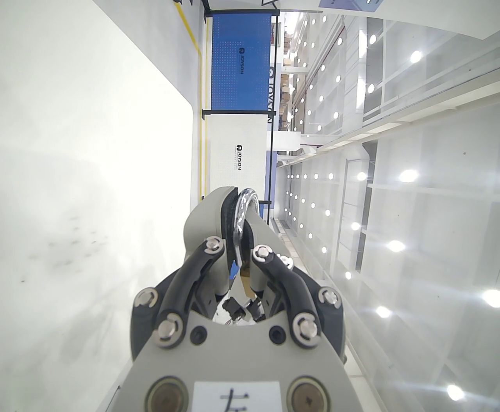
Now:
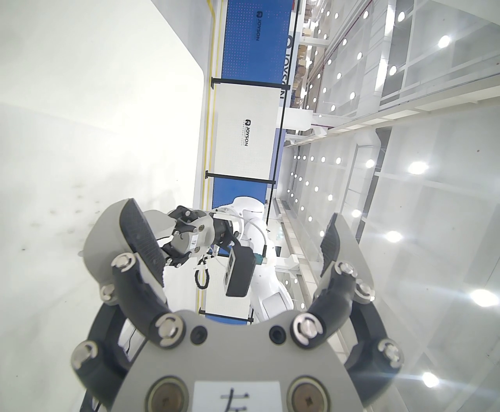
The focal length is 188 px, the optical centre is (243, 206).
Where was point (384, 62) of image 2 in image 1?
[362, 81]
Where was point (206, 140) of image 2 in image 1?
[201, 167]
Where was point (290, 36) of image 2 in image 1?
[272, 67]
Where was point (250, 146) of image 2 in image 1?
[243, 170]
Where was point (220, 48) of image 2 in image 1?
[208, 83]
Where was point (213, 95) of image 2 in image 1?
[204, 125]
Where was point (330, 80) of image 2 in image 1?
[313, 103]
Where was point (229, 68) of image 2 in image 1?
[218, 100]
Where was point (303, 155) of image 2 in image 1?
[296, 174]
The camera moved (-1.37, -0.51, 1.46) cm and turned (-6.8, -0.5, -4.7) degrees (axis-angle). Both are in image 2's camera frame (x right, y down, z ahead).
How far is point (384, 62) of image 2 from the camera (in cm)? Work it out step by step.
Match in image 1: (362, 81)
Lens distortion: too large to triangulate
Depth ≈ 552.7 cm
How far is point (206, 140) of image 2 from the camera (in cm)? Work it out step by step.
Match in image 1: (201, 167)
Lens distortion: small
Without the rotation = (201, 167) rotated by (6.8, 0.5, 4.7) degrees = (206, 140)
Shift in x = 206 − 206 = 0 px, too small to triangulate
Depth ≈ 292.7 cm
